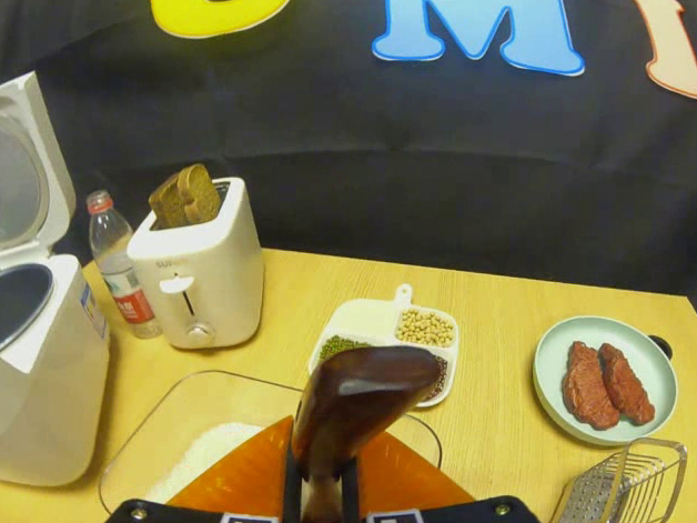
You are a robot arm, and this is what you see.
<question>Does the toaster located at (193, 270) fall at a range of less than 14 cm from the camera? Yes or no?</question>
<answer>No.</answer>
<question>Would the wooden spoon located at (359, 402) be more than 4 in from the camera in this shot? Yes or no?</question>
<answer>No.</answer>
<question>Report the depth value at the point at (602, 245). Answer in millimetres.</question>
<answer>Depth: 555 mm.</answer>
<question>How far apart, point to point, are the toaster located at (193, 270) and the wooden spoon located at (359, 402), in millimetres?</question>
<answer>Close to 311 mm.</answer>
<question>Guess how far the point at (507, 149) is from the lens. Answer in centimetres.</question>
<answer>Depth: 52.1 cm.</answer>
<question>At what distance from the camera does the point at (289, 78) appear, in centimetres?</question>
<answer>Roughly 51.4 cm from the viewpoint.</answer>
